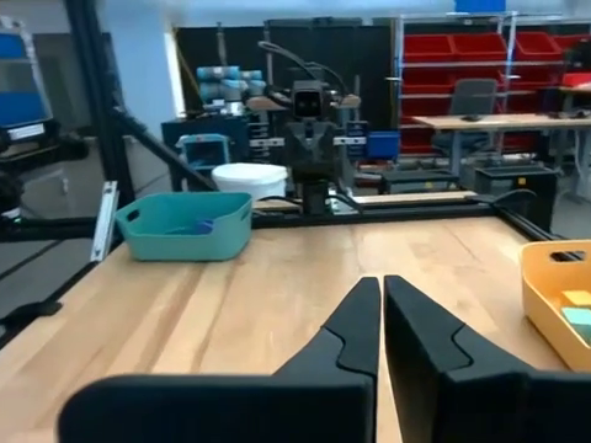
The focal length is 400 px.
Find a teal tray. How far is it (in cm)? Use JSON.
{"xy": [181, 227], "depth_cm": 72.8}
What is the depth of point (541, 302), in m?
0.416
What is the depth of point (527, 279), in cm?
44.6
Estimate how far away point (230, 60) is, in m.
3.745
